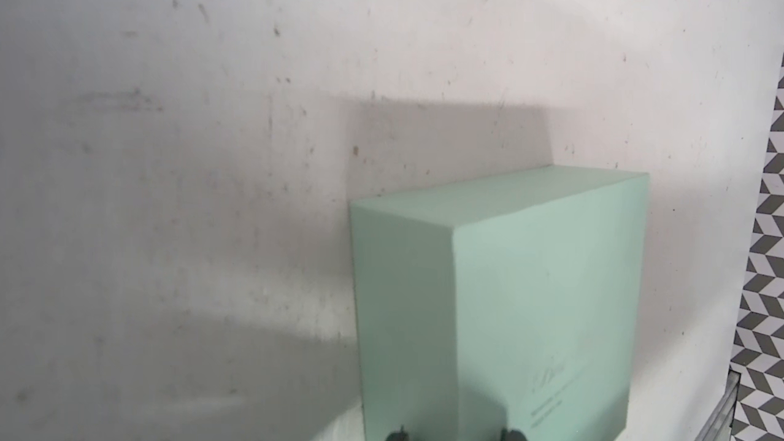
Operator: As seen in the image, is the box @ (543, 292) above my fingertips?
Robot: yes
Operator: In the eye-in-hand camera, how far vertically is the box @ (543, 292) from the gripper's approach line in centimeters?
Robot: up 2.3 centimetres
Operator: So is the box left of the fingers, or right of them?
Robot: right
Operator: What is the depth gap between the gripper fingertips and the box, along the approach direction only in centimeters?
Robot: about 2.0 centimetres
